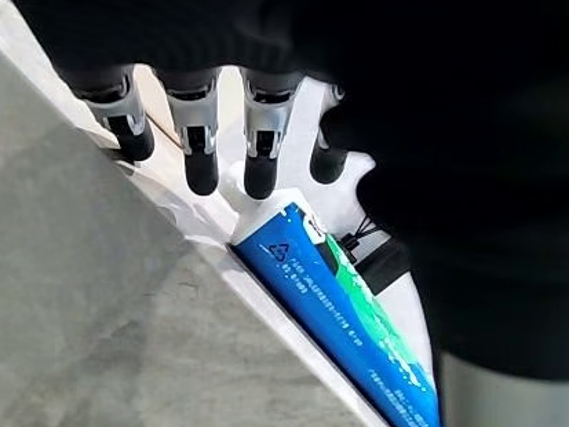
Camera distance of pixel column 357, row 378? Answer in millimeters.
210
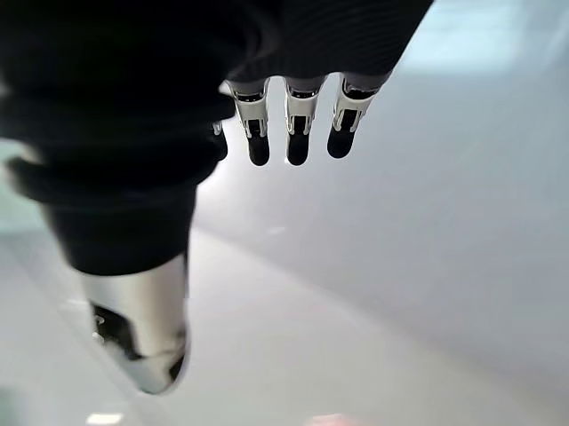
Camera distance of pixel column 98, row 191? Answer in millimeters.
57
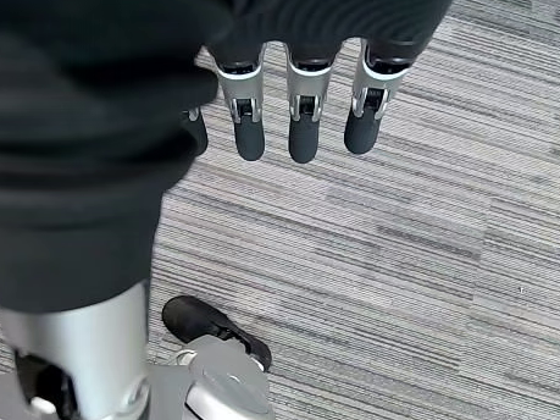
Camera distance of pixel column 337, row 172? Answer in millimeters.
650
